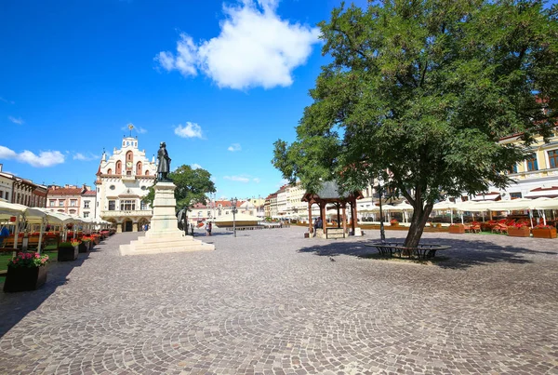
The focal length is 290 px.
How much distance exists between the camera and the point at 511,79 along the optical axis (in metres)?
8.78

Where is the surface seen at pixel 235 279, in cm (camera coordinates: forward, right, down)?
(917, -139, 295)

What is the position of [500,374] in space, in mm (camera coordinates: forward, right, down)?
(3484, 2703, 2278)

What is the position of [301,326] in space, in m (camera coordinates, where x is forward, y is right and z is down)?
(5.16, 0.41, 2.50)

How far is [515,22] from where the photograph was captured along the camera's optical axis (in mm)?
8508

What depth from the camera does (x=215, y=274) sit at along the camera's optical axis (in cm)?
999

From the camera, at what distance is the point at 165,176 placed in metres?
22.0

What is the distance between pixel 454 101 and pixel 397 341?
752 centimetres

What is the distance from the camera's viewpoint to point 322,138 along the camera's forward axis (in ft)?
40.4

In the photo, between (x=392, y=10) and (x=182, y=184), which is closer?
(x=392, y=10)

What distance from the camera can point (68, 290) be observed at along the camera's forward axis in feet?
26.3

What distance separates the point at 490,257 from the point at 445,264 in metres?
2.99

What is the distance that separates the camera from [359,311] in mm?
5891

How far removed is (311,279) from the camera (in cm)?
894

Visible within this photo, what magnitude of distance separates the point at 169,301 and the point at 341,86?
932 centimetres

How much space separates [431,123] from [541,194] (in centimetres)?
2453

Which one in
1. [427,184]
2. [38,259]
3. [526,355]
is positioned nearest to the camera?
[526,355]

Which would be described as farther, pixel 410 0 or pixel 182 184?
pixel 182 184

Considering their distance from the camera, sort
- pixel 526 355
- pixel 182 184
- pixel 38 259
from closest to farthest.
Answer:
pixel 526 355, pixel 38 259, pixel 182 184

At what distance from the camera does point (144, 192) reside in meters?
59.0

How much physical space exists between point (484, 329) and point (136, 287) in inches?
328

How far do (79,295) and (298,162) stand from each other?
8.86m

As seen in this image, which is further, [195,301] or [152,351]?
[195,301]
